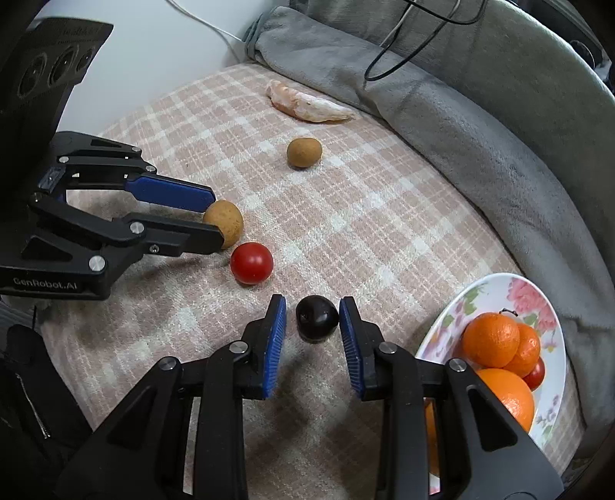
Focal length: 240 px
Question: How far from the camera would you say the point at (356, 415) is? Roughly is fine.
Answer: 0.11 metres

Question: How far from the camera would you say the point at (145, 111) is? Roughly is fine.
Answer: 0.22 metres

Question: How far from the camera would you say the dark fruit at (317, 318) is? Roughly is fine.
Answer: 0.11 metres

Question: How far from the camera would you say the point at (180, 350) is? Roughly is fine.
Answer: 0.11 metres

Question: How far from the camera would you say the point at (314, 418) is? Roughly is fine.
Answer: 0.11 metres

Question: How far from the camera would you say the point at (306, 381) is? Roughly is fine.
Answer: 0.12 metres

